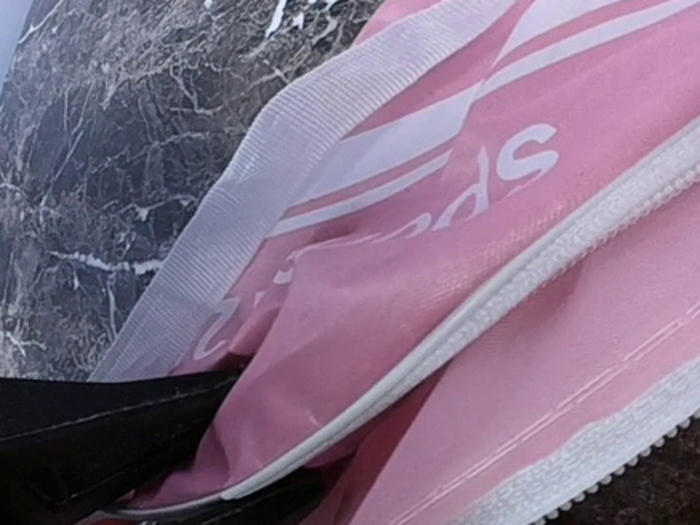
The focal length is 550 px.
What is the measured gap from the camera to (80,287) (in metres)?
0.262

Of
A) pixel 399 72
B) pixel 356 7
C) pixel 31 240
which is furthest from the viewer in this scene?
pixel 31 240

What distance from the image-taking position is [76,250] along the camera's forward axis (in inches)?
10.74

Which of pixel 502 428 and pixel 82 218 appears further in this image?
pixel 82 218

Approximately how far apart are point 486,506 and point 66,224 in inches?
11.74

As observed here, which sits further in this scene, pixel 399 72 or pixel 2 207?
pixel 2 207

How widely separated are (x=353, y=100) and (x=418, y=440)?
0.085 meters

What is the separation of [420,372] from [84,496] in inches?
3.78

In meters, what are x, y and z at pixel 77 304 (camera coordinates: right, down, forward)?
(-0.142, 0.021, 0.263)

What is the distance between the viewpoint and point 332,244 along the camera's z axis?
0.118 metres

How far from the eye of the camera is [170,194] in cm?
22.1

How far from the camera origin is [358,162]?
125mm

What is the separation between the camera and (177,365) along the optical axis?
0.462ft

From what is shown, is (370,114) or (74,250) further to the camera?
(74,250)

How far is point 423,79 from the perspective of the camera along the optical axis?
0.120m

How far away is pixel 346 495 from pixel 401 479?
4.3 centimetres

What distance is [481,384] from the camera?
0.067 metres

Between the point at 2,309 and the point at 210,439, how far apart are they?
0.322m

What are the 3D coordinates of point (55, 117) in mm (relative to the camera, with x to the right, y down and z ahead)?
(-200, -104, 332)

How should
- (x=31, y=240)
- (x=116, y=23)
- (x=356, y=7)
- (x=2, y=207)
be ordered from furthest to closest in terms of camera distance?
1. (x=2, y=207)
2. (x=31, y=240)
3. (x=116, y=23)
4. (x=356, y=7)

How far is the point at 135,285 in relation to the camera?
229 millimetres

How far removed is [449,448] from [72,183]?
29.4 centimetres

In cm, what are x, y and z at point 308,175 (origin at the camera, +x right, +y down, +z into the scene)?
(-1.0, -2.1, 13.1)
